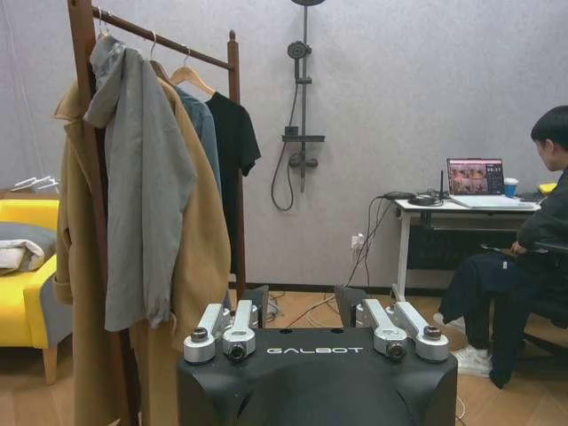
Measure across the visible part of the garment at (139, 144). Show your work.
Actual span ≈ 59.4 cm
Edge pixels: (130, 48), (158, 323)
Span in pixels = sqrt((158 - 130)^2 + (323 - 48)^2) = 276 px
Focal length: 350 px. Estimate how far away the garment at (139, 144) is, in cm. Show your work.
Depth = focal length * actual span / span in pixels = 350 * 59.4 / 276 = 75.3 cm
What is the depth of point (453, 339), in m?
1.876
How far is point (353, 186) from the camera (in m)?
2.386
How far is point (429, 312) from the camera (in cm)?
222.6
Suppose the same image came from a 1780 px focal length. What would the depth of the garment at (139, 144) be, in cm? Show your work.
Depth = focal length * actual span / span in pixels = 1780 * 59.4 / 276 = 383.1 cm
